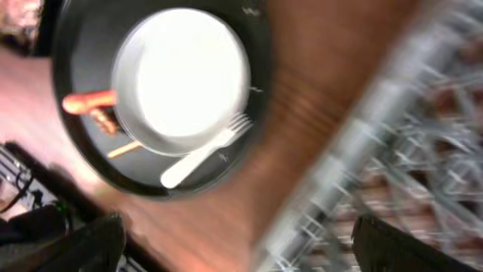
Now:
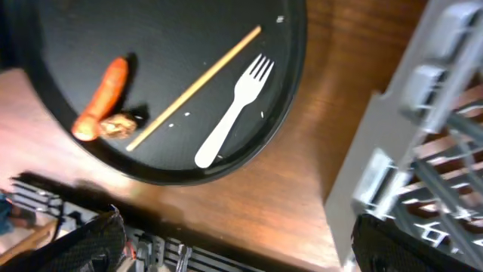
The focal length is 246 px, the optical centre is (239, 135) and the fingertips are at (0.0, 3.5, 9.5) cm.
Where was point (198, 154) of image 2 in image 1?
[163, 175]
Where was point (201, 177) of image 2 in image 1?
[158, 194]
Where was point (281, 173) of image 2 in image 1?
[224, 214]
